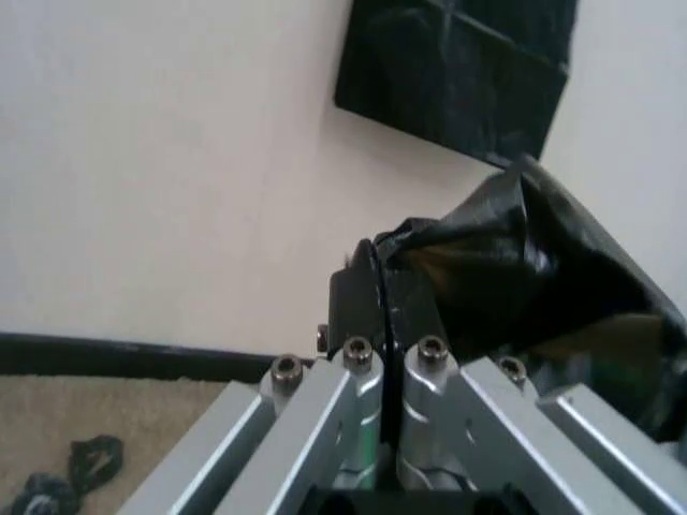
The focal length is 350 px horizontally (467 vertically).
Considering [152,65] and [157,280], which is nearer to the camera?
[152,65]

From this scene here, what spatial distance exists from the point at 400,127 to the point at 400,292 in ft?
1.25

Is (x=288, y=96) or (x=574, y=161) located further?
(x=574, y=161)

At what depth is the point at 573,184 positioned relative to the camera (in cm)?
62.6

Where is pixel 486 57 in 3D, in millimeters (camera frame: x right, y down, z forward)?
(186, -197, 447)

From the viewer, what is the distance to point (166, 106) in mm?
414

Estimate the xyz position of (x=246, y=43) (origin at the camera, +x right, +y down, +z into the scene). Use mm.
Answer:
(-113, -192, 409)

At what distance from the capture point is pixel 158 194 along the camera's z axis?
1.485 feet

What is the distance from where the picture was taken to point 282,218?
513 millimetres

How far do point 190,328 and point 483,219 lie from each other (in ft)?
1.70

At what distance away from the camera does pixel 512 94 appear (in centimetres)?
47.7

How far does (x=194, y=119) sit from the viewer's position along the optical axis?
42.8cm

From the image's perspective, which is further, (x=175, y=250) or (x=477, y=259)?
(x=175, y=250)

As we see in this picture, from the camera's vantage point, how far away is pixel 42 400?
0.48m

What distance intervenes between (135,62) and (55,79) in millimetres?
83

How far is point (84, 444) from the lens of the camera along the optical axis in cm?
46.0

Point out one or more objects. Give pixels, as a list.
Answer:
- garbage bag [536, 268]

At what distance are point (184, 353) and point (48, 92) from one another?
0.32 m
